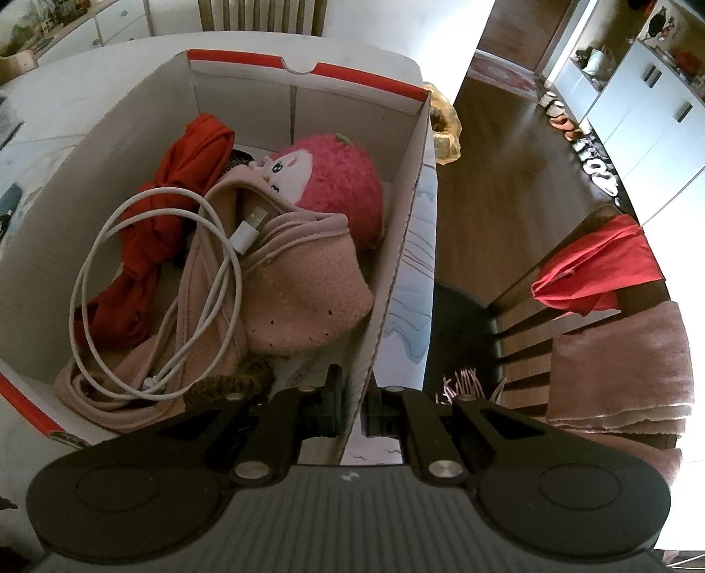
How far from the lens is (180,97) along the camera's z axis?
0.216 m

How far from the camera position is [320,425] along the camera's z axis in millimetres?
88

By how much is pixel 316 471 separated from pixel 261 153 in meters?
0.283

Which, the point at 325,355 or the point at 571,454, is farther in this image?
the point at 325,355

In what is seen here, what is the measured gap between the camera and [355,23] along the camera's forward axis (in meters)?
0.437

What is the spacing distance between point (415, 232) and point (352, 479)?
223mm

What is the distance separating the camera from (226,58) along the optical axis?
7.88 inches

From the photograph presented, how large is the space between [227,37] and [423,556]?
552 mm

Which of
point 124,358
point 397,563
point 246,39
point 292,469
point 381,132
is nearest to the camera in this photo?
point 397,563

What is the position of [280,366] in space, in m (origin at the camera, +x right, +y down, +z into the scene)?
(-0.045, 0.037, 0.191)

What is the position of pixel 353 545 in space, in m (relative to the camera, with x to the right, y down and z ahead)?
(-0.001, 0.037, 0.041)

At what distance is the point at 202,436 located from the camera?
0.220 feet

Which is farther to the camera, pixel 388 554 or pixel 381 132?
pixel 381 132

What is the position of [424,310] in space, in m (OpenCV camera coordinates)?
(0.048, 0.004, 0.231)

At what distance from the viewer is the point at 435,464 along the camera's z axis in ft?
0.202

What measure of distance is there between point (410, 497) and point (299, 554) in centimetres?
2.3

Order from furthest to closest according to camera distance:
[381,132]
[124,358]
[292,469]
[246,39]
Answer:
[246,39], [381,132], [124,358], [292,469]

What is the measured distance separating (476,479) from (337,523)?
0.094 ft

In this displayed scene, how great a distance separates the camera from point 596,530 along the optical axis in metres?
0.034

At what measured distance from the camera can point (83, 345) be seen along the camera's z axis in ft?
0.519

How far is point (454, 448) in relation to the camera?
6.7cm

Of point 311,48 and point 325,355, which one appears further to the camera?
point 311,48

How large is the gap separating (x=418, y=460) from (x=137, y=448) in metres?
0.064
